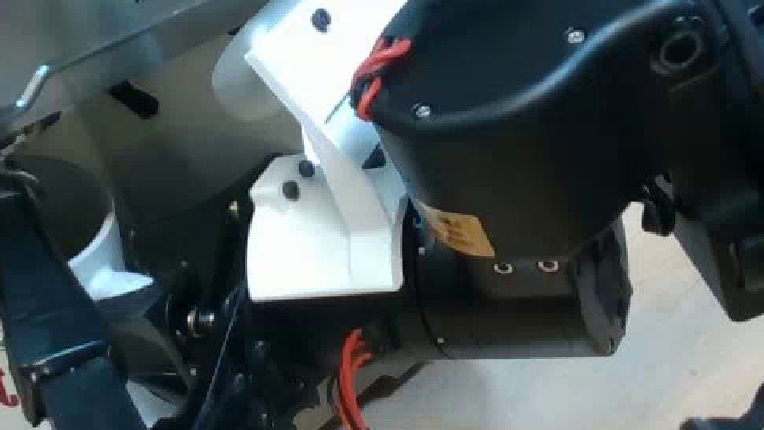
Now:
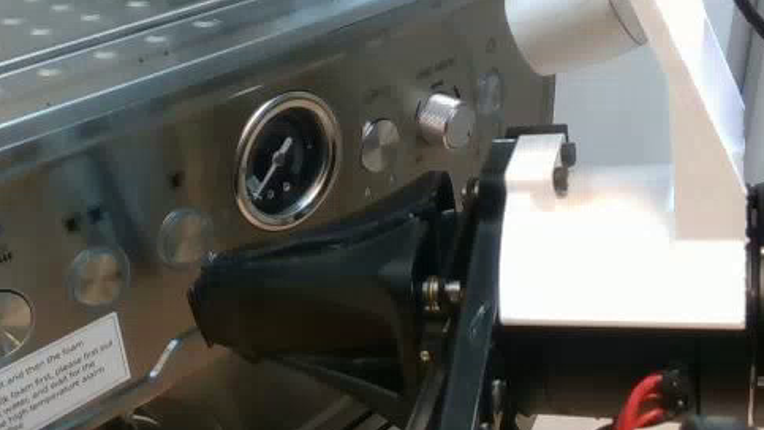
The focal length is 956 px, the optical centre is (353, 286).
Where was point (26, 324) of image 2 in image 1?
out of view
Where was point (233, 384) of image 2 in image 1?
[125, 151]
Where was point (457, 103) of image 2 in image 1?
out of view
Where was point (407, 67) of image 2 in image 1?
out of view
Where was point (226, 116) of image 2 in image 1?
out of view
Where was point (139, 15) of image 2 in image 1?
out of view
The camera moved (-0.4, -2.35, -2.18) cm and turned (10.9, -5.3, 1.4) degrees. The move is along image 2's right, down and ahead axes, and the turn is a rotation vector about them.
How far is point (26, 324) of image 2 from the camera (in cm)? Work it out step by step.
In image 1: out of view, so can't triangulate
Depth ≈ 25.3 cm
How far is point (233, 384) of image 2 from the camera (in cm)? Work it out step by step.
In image 1: (125, 151)
Lens distortion: small
Without the rotation = (125, 151) rotated by (-10.9, 5.3, -1.4) degrees = (217, 339)
Parallax in y = 339 - 384 = -45 px
Pixels from centre = 339 - 286 = 53 px
Depth = (focal length · move down - pixels from centre · move ahead) / parallax = (956 · (-2.35) - 53 · (-2.18)) / (-45) = (-2246.6 - (-115.54)) / (-45) = -2131.06 / (-45) = 47.4 cm
